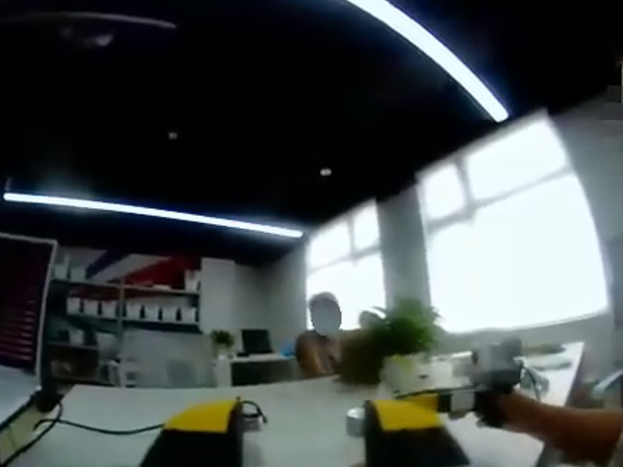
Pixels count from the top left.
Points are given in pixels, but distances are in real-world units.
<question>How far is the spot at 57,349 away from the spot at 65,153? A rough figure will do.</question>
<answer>3.2m</answer>
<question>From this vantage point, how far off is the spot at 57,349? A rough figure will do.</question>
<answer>3.3m</answer>
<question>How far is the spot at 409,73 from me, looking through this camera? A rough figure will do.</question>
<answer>2.3m</answer>
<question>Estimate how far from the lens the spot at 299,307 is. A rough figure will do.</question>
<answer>4.9m</answer>
